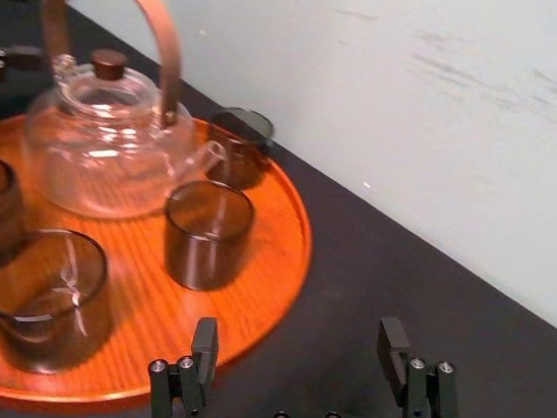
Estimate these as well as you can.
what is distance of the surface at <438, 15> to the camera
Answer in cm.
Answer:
34.5 cm
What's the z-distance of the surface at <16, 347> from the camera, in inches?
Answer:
8.7 in
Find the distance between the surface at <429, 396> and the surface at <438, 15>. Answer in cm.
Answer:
32.1 cm
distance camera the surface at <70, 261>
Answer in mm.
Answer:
269 mm
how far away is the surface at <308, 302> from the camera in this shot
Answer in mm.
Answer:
331 mm
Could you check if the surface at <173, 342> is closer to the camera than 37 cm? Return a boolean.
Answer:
true
